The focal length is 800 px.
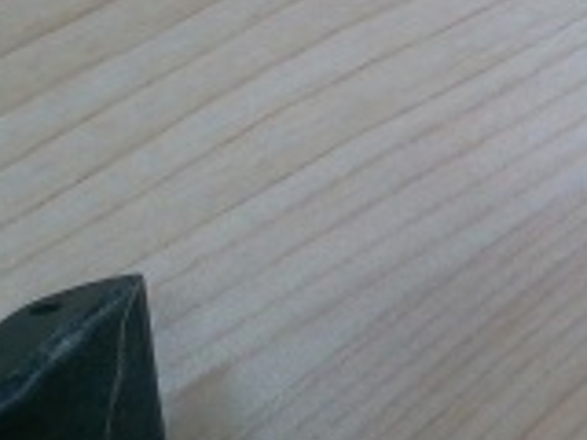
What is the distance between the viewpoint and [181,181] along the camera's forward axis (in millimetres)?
119

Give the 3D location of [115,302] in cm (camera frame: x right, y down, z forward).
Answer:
(-1.7, 0.8, 8.4)

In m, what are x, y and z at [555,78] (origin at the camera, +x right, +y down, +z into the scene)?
(0.039, -0.021, 0.116)

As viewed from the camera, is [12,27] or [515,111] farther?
[12,27]

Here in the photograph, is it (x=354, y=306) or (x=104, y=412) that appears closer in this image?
(x=104, y=412)

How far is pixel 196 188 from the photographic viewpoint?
0.387ft

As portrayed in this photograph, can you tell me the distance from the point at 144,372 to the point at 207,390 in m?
0.02

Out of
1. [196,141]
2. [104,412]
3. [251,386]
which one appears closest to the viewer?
[104,412]

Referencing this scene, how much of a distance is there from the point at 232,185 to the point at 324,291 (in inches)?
0.85

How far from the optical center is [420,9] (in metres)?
0.13

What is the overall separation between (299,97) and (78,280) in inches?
1.59

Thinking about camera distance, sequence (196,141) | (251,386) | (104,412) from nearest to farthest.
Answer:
1. (104,412)
2. (251,386)
3. (196,141)

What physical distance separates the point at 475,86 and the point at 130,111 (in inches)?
2.02

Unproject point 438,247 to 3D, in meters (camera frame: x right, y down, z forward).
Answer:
(0.020, 0.004, 0.106)

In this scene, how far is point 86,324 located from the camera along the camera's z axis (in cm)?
7.9

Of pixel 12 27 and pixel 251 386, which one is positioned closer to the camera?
pixel 251 386

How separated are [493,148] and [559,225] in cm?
1.5

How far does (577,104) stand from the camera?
11.3 centimetres

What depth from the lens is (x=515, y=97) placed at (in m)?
0.12

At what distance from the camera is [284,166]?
0.384 feet

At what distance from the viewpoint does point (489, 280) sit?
0.10m

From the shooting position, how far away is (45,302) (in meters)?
0.09
